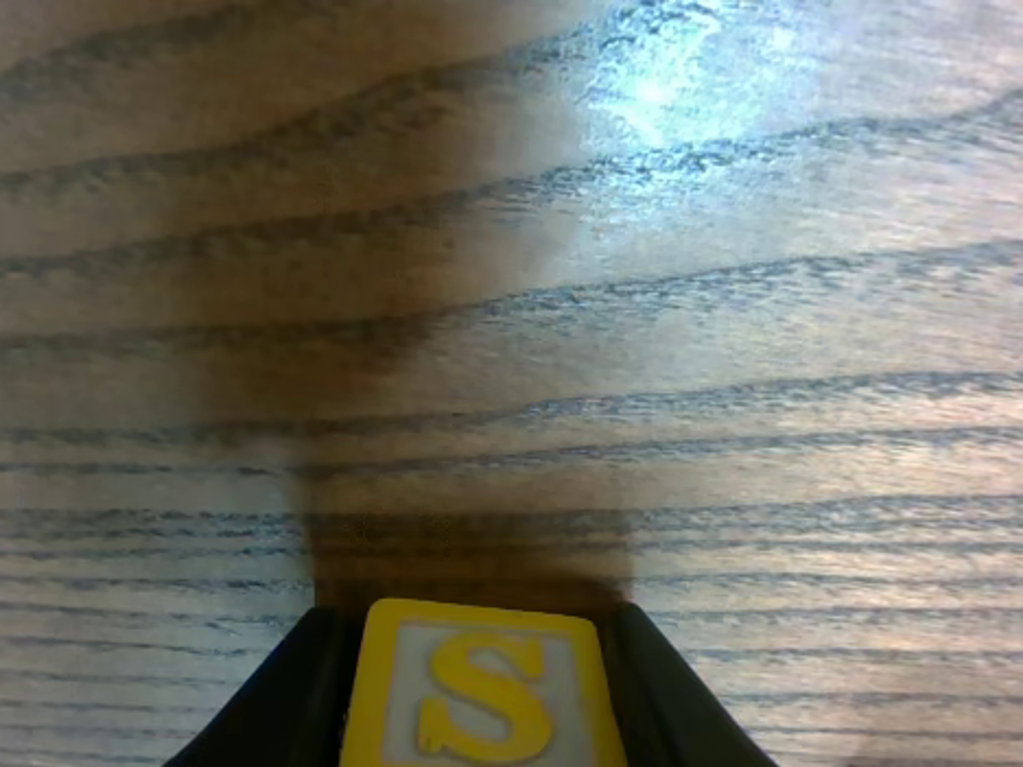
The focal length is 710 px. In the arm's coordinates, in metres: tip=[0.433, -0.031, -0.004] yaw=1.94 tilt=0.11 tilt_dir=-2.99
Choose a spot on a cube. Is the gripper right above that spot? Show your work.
Cube: at (479, 698)
Where the gripper would land: (446, 633)
Error right in the image ≈ 0.003 m
Error up in the image ≈ 0.008 m, after correcting for the viewing angle (in raw pixels, the point is below the landing spot)
Image right, in the arm's axes = (cos(yaw), sin(yaw)) = (cos(1.94), sin(1.94)) = (-0.361, 0.933)
Image up, in the arm's axes = (-sin(yaw), cos(yaw)) = (-0.933, -0.361)
Move = error right × image right + error up × image up = 0.003 × (-0.361, 0.933) + 0.008 × (-0.933, -0.361) = (-0.009, 0.000) m
New position = tip + move = (0.433, -0.031) + (-0.009, 0.000) = (0.424, -0.031) m
Distance to move = √((-0.009)² + 0.000²) = 0.009 m
Lined up (within 0.02 m)? 0.009 < 0.02, so yes
